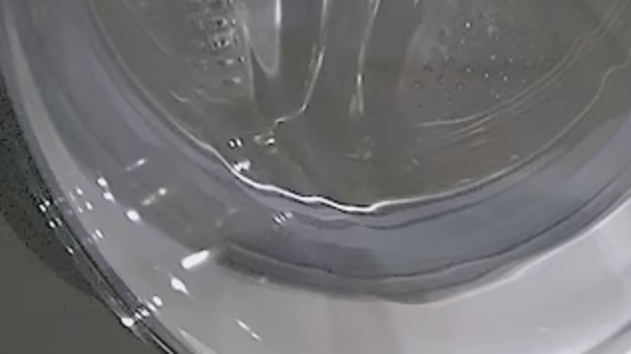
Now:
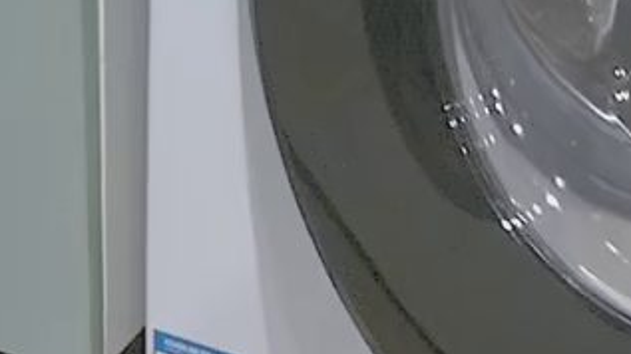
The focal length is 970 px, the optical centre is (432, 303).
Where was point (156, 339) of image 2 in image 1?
out of view
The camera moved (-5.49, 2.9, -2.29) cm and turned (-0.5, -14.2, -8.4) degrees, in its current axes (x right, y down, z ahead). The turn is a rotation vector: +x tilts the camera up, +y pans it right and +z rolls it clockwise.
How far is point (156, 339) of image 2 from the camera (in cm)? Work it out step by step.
Match in image 1: out of view, so can't triangulate
Depth: about 65.7 cm
